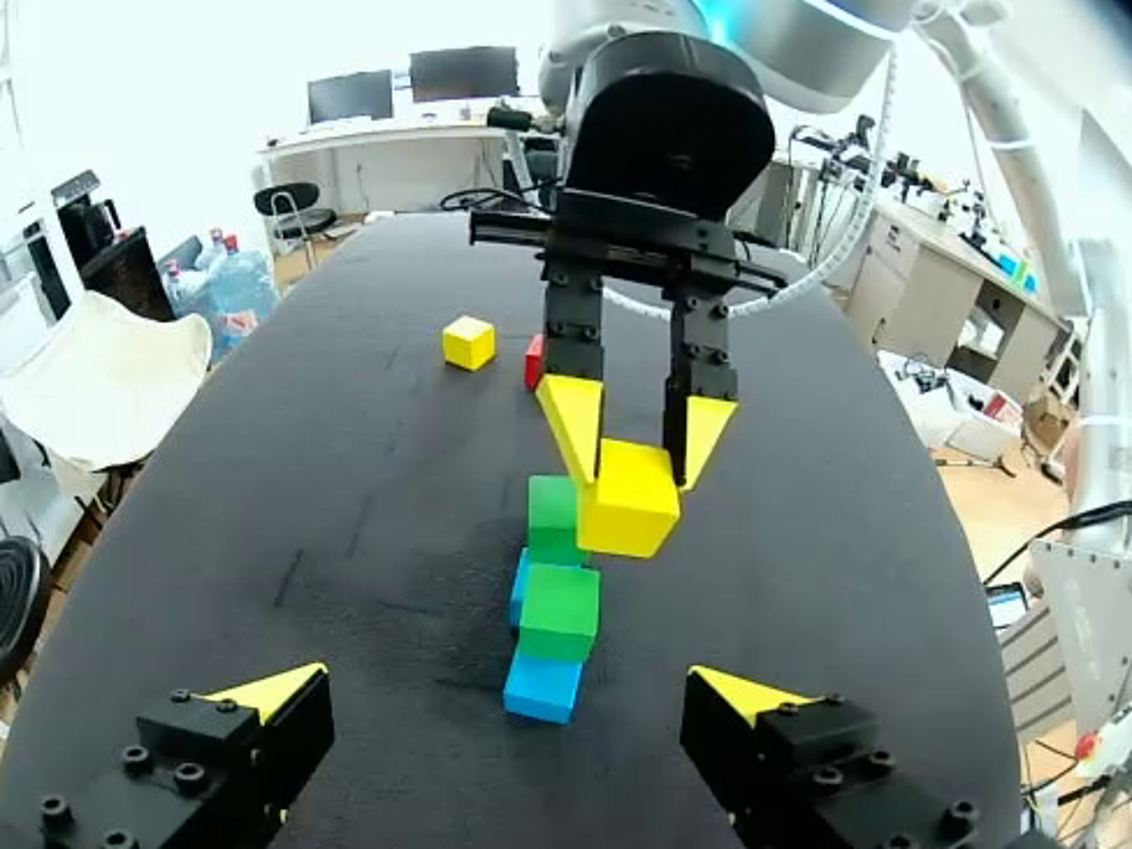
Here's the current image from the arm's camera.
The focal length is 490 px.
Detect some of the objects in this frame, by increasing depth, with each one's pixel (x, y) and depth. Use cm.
green cube: [560, 615], 18.9 cm
blue cube: [543, 690], 19.6 cm
green cube: [553, 499], 22.6 cm
plastic water bottle: [242, 293], 166.3 cm
black office chair: [293, 209], 171.7 cm
computer monitor: [363, 93], 217.1 cm

